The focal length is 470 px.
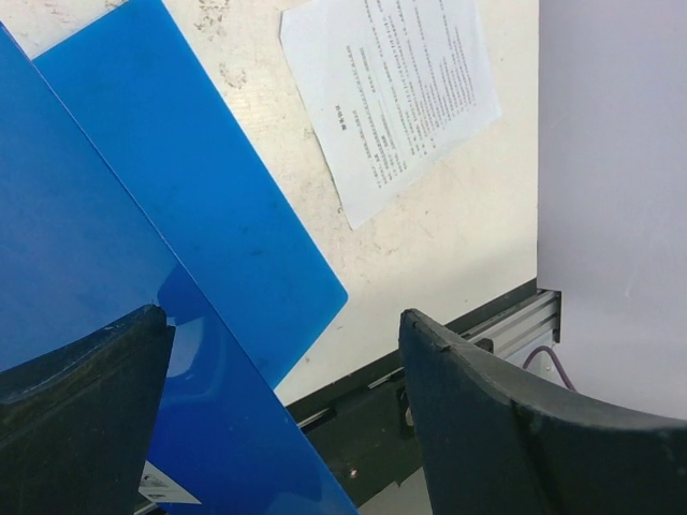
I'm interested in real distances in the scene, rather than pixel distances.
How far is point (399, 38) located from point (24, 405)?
1.658 ft

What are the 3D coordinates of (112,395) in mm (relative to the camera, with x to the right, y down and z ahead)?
(-52, 31, 99)

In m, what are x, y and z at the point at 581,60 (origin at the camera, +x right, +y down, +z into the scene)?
(0.341, -0.284, 0.705)

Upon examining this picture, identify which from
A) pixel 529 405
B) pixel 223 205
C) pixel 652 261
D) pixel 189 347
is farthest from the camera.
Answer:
pixel 652 261

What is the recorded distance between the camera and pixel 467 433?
0.090 metres

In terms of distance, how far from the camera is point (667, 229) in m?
0.679

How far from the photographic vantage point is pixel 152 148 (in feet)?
1.086

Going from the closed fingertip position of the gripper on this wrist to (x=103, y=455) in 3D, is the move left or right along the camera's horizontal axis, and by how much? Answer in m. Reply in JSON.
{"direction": "left", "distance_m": 0.032}

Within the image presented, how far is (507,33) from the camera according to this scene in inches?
24.69

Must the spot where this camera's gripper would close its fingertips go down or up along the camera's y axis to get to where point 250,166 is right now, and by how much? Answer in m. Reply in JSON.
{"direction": "up", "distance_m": 0.096}

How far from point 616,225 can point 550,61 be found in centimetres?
26.6

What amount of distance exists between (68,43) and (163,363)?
0.259 metres

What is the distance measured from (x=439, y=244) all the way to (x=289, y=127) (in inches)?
10.16

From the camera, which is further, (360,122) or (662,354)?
(662,354)

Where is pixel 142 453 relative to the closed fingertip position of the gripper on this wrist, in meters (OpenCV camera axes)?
(-0.034, 0.033, -0.030)

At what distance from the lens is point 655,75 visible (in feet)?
2.130

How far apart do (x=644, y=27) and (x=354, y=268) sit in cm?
51.7

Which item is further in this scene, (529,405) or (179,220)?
(179,220)

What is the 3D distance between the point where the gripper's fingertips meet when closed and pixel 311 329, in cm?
31.5

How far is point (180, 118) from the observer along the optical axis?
342 mm

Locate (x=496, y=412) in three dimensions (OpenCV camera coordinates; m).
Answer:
(0.025, 0.025, 0.078)

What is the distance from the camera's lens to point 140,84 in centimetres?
31.9

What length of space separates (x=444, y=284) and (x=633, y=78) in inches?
15.28

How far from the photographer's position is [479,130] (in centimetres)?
61.2

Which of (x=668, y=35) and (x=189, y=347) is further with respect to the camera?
(x=668, y=35)

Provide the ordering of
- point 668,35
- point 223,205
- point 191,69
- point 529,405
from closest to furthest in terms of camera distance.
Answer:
point 529,405 < point 191,69 < point 223,205 < point 668,35

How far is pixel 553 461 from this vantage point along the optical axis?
0.199 ft
